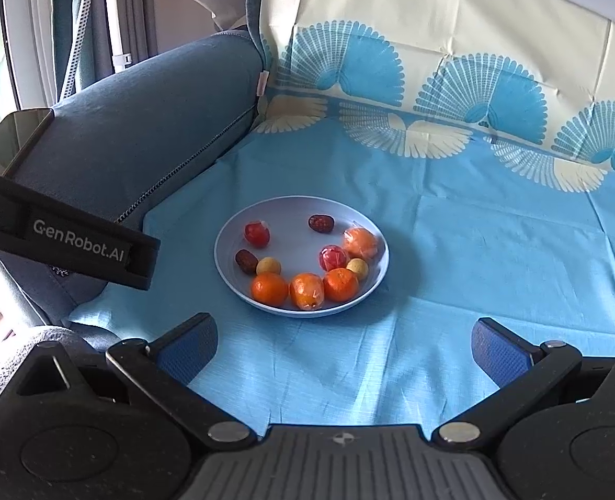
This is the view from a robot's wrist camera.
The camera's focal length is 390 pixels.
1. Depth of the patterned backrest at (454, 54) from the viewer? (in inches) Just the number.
25.3
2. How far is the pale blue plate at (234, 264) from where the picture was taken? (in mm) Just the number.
441
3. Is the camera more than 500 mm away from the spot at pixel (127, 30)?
Yes
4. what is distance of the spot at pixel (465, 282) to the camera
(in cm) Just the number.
43.6
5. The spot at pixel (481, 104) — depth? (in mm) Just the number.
671
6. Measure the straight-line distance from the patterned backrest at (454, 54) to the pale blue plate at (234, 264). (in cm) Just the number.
56.5
